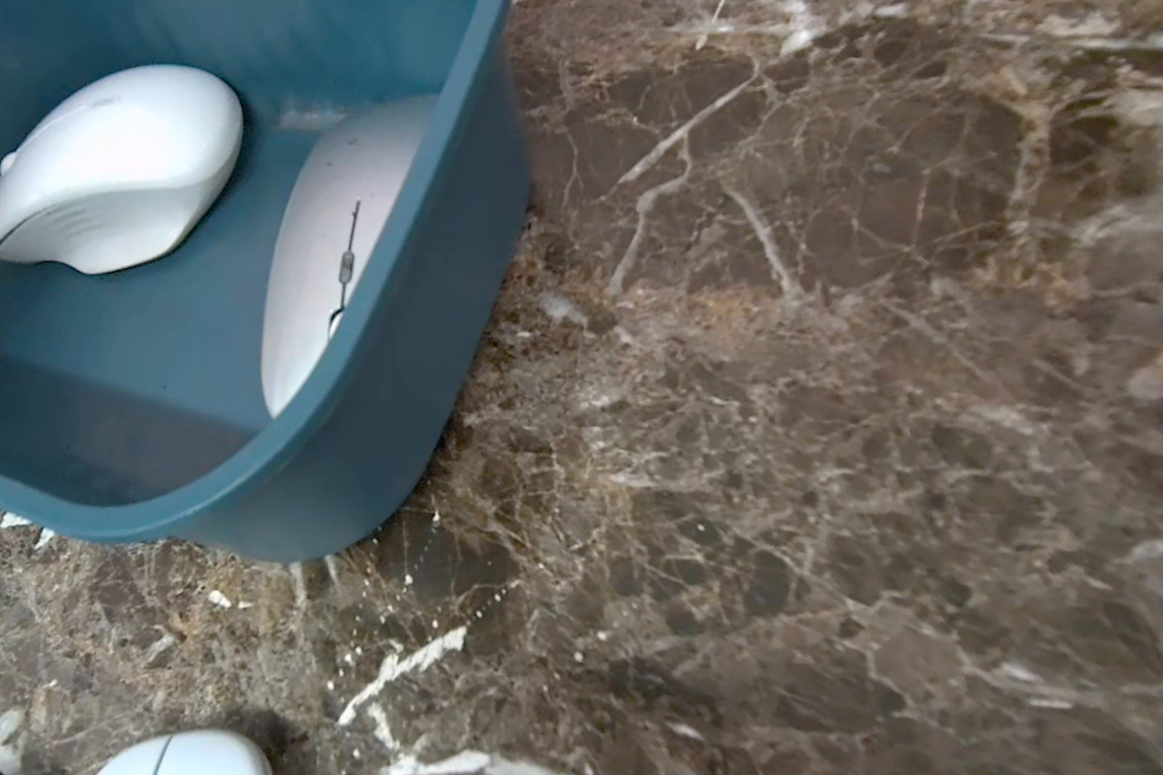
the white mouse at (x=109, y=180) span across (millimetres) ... 63
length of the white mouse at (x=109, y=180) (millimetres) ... 92
